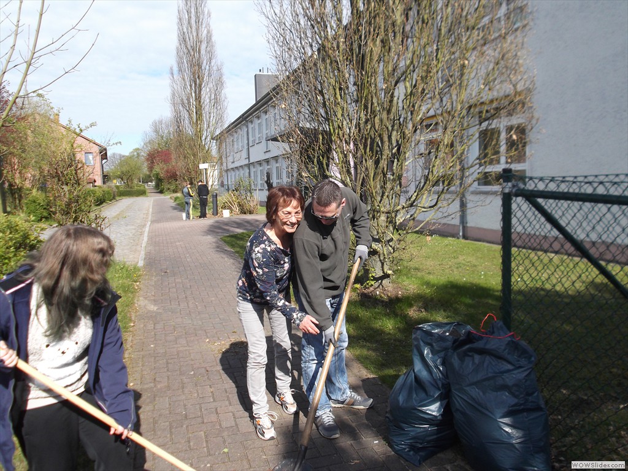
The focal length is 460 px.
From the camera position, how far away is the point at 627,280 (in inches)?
229

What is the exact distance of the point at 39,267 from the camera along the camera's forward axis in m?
2.20

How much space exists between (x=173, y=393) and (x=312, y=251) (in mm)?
2103

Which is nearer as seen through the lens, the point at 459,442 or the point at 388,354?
the point at 459,442

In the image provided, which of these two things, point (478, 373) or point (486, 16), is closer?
point (478, 373)

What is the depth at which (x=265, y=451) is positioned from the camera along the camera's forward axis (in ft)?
10.7

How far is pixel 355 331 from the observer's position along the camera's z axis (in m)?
5.64

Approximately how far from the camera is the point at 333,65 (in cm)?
612

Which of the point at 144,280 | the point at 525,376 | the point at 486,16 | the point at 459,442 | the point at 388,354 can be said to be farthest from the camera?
the point at 144,280

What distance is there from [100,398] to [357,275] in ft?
17.8

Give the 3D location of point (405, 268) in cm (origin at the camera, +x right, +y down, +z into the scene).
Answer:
(173, 62, 866)

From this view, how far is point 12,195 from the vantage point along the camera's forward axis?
17.9m

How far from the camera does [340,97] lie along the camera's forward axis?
20.2 ft

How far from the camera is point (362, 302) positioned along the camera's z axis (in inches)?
263

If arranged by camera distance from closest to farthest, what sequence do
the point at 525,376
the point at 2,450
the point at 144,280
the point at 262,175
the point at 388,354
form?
1. the point at 2,450
2. the point at 525,376
3. the point at 388,354
4. the point at 144,280
5. the point at 262,175

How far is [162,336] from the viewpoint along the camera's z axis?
19.1ft

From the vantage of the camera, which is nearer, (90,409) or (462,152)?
(90,409)

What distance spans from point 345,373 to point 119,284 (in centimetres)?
590

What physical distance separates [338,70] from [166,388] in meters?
4.40

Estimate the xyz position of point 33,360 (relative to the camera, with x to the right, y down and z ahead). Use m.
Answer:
(-1.37, 0.61, 2.24)

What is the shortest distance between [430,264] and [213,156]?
71.6 ft

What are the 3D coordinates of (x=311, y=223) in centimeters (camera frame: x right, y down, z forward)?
(-2, -9, 331)

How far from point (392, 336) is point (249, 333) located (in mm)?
2424
